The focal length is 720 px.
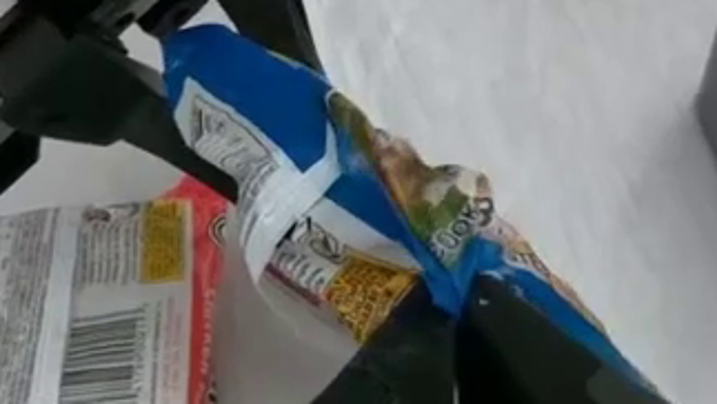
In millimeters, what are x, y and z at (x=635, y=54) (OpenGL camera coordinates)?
(123, 65, -313)

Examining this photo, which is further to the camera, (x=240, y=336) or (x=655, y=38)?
(x=655, y=38)

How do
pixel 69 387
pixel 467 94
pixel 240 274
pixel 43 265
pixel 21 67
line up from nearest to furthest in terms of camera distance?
pixel 21 67
pixel 69 387
pixel 43 265
pixel 240 274
pixel 467 94

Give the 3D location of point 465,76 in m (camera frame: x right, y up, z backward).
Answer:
(0.046, 0.054, -0.309)

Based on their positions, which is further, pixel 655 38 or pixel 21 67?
pixel 655 38

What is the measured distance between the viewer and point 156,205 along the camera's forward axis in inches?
9.79

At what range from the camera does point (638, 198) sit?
10.68 inches

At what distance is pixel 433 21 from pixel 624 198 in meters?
0.120

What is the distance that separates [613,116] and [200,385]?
0.194m

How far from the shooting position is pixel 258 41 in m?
0.179

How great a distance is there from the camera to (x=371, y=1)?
338 millimetres

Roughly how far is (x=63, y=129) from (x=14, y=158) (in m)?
0.052

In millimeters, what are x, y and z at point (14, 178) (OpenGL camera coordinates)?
(-107, 7, -225)

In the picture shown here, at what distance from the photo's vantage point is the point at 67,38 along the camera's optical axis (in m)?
0.167

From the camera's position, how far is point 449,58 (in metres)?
0.315

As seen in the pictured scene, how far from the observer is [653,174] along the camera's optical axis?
277 millimetres

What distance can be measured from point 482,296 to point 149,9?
13.5 cm

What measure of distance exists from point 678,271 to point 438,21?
0.153 metres

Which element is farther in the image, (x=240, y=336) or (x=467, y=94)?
(x=467, y=94)

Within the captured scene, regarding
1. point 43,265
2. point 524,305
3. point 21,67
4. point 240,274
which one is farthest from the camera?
point 240,274

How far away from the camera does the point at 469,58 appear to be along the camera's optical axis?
315 mm

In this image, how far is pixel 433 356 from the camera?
7.6cm
